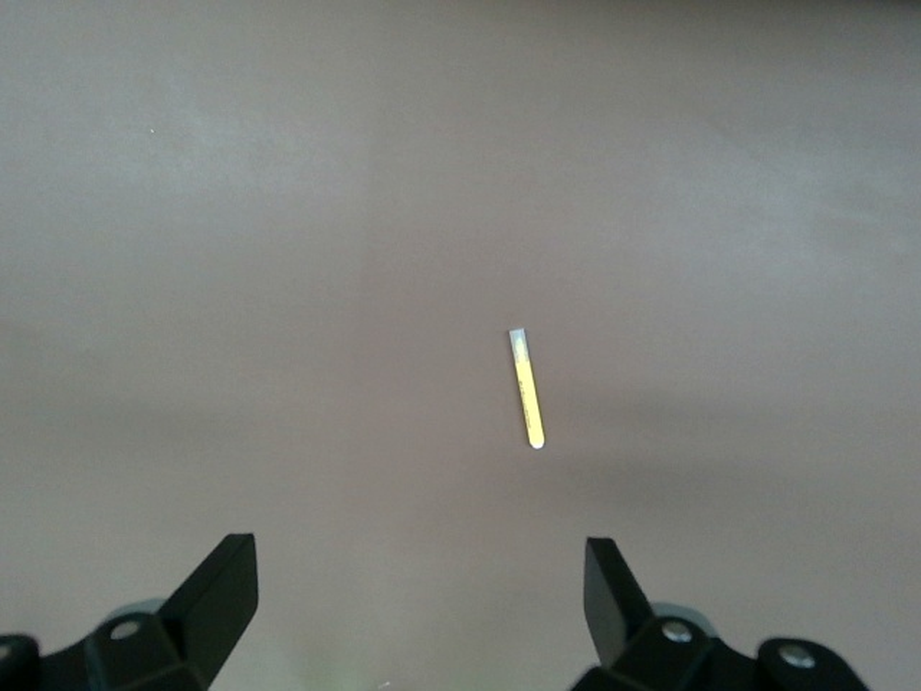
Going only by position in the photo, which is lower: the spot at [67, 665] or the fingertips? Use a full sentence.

In the photo, the spot at [67, 665] appears lower than the fingertips.

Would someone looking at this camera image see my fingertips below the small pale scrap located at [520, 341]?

Yes.

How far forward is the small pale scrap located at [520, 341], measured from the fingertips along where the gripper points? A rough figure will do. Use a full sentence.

In the pointing direction, the distance still to close between the jaws and the small pale scrap is 434 millimetres.

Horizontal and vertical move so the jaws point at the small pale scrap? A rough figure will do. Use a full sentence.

In the plane at right angles to the fingers, the tool must move to align with the small pale scrap by 74 millimetres right and 16 millimetres up.

